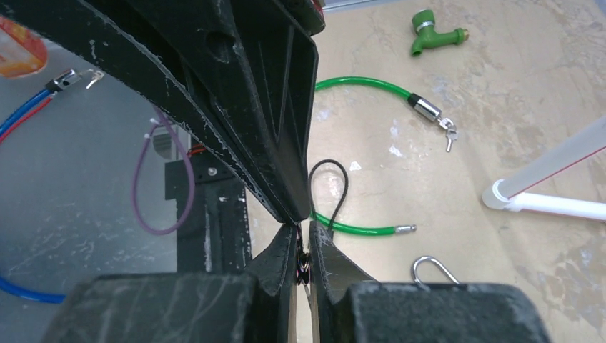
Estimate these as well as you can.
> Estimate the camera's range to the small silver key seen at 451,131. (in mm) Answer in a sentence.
Its depth is about 505 mm.
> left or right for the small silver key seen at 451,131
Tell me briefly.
Confirmed: right.
